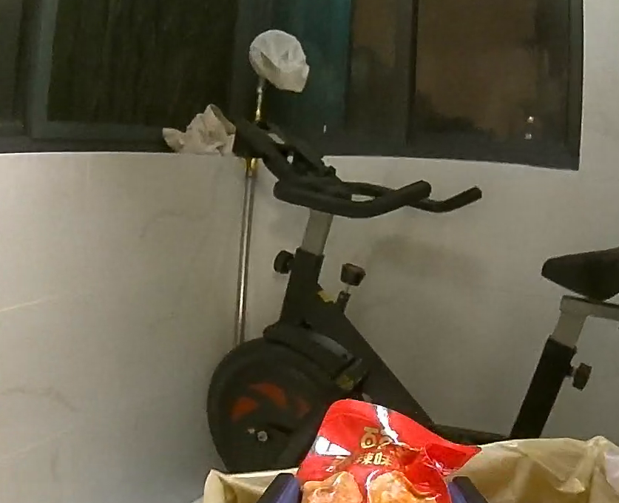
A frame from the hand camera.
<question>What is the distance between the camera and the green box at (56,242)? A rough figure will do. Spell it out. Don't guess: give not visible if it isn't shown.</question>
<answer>not visible</answer>
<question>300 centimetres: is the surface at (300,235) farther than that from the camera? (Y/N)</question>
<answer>N</answer>
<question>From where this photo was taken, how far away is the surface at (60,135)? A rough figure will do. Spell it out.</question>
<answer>one hundred fifteen centimetres</answer>
